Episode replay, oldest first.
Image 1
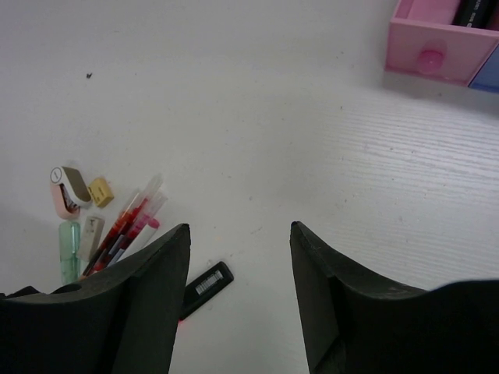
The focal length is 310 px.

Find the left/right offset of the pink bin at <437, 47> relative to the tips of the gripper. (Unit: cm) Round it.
right: 15 centimeters
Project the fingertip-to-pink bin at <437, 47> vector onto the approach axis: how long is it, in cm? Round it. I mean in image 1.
15 centimeters
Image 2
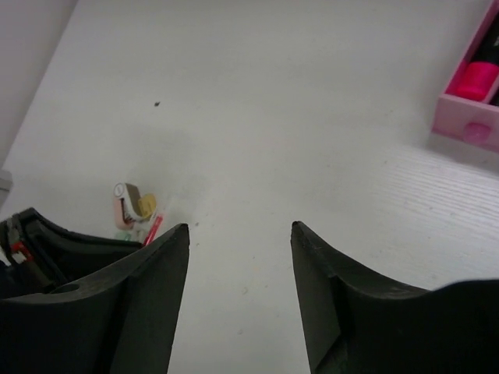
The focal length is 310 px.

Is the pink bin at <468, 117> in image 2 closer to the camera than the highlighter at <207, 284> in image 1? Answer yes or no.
yes
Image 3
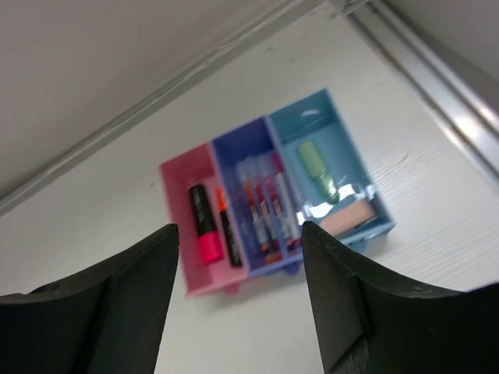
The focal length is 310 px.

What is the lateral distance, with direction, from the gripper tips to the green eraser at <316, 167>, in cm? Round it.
right: 9 centimeters
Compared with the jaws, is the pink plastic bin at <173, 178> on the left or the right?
left
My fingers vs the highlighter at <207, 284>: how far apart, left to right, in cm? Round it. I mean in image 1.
left: 4 centimeters
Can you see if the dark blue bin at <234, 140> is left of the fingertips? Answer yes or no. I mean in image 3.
yes
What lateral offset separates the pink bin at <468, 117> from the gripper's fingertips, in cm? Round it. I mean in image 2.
right: 19 centimeters
